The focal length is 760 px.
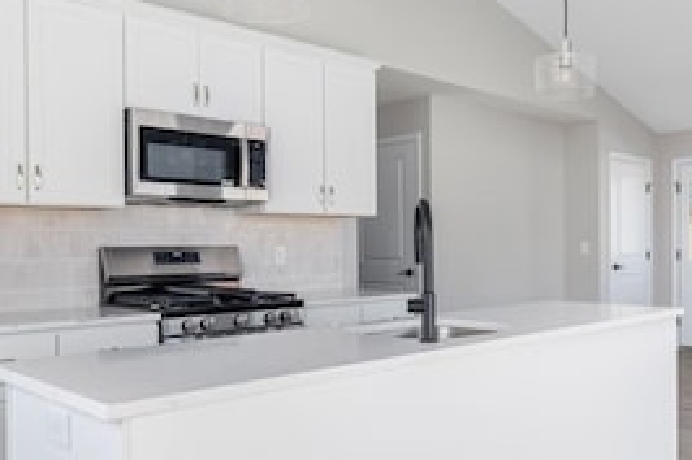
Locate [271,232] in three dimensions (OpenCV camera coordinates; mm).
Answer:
(-426, 24, 4614)

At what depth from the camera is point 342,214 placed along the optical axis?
15.3 ft

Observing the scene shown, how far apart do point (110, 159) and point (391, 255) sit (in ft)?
9.85

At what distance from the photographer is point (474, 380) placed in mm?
2216

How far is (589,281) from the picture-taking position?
705 centimetres

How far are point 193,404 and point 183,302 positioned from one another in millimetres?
2063

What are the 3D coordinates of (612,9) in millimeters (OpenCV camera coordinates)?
(2140, -1754, 5961)

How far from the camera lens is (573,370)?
2.60 metres

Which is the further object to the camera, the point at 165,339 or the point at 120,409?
the point at 165,339

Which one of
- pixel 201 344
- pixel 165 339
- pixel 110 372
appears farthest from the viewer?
pixel 165 339

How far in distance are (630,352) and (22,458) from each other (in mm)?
2148

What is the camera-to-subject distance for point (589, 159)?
7.13 m

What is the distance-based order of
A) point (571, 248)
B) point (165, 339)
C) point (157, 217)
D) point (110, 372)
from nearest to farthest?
1. point (110, 372)
2. point (165, 339)
3. point (157, 217)
4. point (571, 248)

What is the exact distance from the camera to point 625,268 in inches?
294

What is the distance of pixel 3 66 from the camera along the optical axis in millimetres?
3323

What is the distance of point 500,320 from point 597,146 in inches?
191

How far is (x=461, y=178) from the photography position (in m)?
6.19

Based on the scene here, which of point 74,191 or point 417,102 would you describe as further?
point 417,102

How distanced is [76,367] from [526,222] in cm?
547

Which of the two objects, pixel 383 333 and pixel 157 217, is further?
pixel 157 217

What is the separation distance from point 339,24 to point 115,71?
162 cm

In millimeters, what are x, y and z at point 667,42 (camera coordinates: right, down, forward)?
(2706, -1563, 6214)

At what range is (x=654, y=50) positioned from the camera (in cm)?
638
